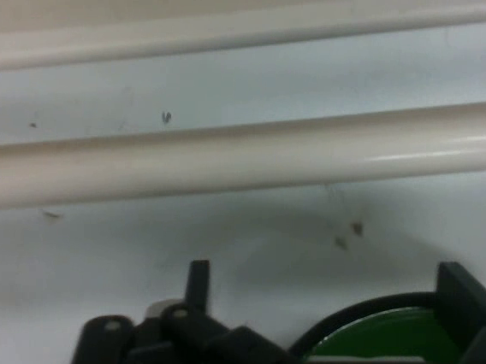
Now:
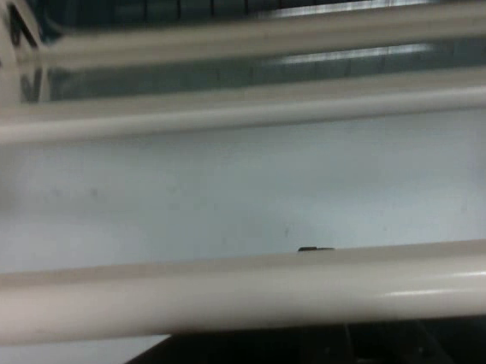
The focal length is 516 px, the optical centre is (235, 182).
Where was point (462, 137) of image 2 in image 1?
out of view
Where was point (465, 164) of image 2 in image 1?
out of view
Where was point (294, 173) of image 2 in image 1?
out of view
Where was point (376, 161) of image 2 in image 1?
out of view
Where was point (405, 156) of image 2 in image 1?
out of view
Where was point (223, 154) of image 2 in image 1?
out of view
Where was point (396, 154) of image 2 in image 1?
out of view
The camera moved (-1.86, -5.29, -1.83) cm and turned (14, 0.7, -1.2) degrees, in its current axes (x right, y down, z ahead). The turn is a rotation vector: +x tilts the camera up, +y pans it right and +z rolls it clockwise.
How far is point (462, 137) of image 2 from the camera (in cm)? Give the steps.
In image 1: out of view, so can't triangulate
Depth ≈ 36.2 cm
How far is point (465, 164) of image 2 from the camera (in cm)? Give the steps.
In image 1: out of view, so can't triangulate
Depth ≈ 35.2 cm
